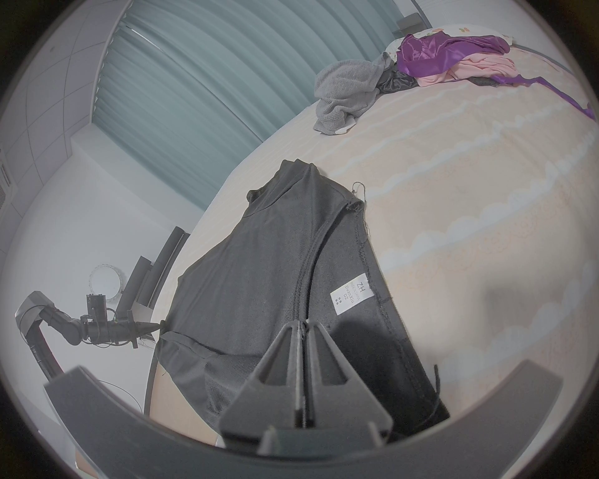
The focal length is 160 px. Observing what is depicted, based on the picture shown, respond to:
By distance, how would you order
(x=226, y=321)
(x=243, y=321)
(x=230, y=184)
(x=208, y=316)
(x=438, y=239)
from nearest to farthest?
(x=438, y=239)
(x=243, y=321)
(x=226, y=321)
(x=208, y=316)
(x=230, y=184)

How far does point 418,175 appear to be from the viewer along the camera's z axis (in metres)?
0.125

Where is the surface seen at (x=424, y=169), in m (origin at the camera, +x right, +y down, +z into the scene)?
(0.121, -0.068, 0.123)

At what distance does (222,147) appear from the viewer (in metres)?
1.513

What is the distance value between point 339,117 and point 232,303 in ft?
1.205

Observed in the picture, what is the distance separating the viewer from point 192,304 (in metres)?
0.298

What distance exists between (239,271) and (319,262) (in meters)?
0.139

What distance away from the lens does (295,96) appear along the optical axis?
108.5 centimetres

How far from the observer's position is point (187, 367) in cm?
18.7

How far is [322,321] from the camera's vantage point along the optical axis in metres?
0.115

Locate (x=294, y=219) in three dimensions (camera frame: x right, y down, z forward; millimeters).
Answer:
(-5, -26, 210)

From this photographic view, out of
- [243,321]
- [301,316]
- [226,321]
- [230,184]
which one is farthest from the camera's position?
[230,184]

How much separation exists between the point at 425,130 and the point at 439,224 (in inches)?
5.73

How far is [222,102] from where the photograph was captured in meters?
1.136

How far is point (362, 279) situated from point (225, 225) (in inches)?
16.69

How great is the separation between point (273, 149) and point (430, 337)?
2.442 ft

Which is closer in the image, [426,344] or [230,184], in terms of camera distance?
[426,344]

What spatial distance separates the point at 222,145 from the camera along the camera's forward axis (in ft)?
4.903

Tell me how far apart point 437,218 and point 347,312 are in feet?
0.318

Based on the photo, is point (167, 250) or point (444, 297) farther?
point (167, 250)

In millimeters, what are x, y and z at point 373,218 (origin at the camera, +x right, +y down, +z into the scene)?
(67, -19, 138)

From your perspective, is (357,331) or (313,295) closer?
(357,331)

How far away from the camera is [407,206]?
0.120 metres
